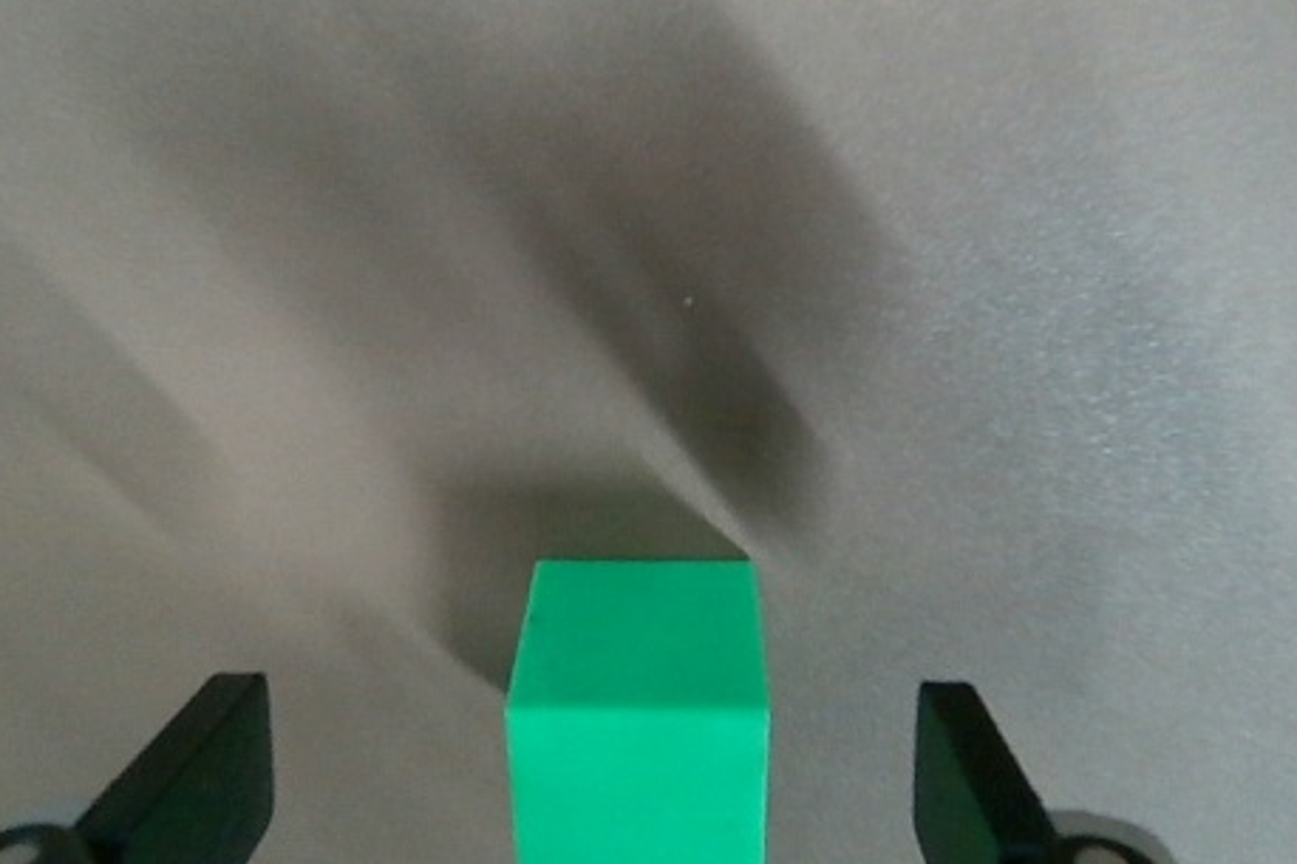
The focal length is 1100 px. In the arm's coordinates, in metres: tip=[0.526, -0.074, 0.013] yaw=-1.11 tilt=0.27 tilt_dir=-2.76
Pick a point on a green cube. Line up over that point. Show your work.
Green cube: pixel (638, 689)
Where the gripper would land: (594, 750)
Offset right in the picture ≈ 0.009 m
Offset up in the picture ≈ 0.027 m
Picture right, in the arm's axes = (cos(yaw), sin(yaw)) = (cos(-1.11), sin(-1.11)) = (0.445, -0.896)
Picture up, in the arm's axes = (-sin(yaw), cos(yaw)) = (0.896, 0.445)
Move = offset right × picture right + offset up × picture up = 0.009 × (0.445, -0.896) + 0.027 × (0.896, 0.445) = (0.028, 0.004) m
Goal = tip + move = (0.526, -0.074) + (0.028, 0.004) = (0.554, -0.070) m
Length of the move = √(0.028² + 0.004²) = 0.028 m
Already lined up (within 0.02 m)? 0.028 ≥ 0.02, so no
